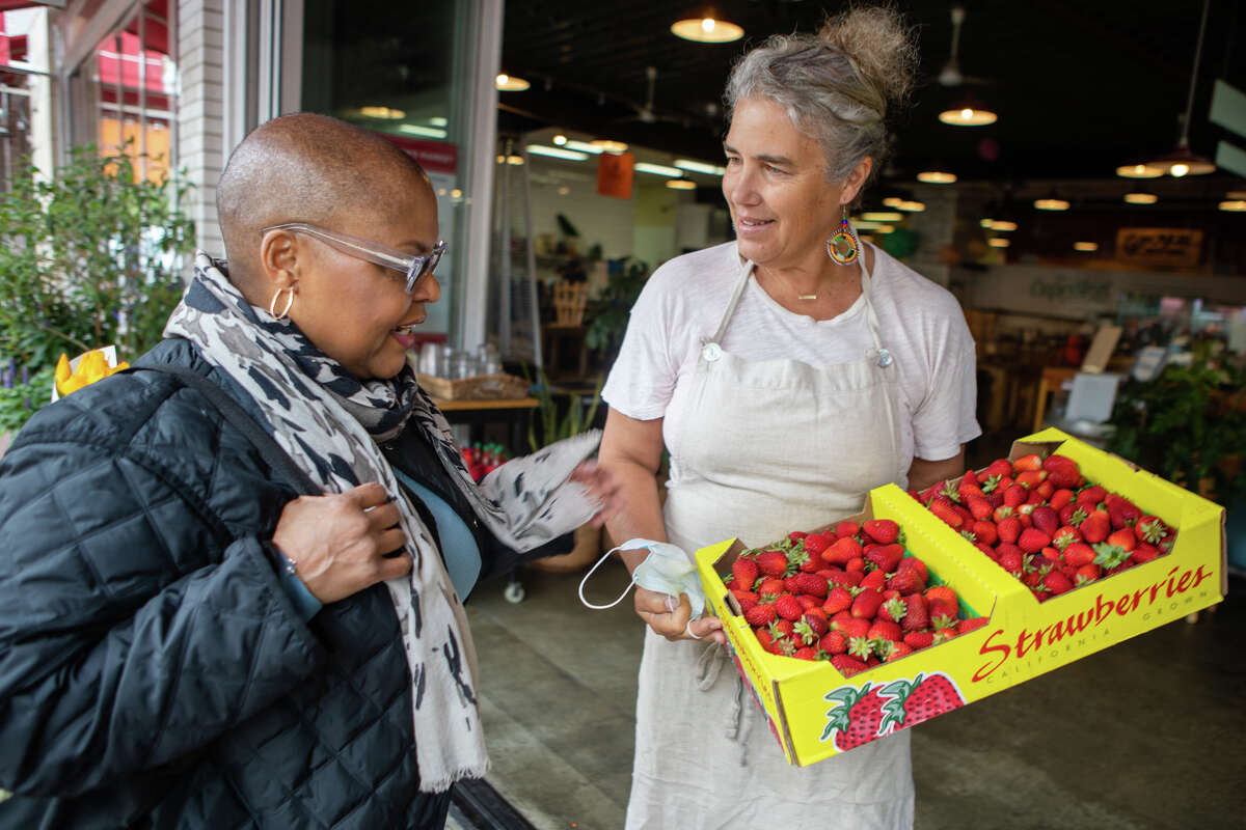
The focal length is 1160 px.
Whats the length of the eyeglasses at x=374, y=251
17 cm
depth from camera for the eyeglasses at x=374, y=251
108 cm
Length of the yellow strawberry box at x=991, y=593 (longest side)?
53 cm
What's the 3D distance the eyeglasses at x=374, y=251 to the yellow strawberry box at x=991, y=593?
71 cm
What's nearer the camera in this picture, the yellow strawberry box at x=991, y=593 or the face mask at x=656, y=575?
the yellow strawberry box
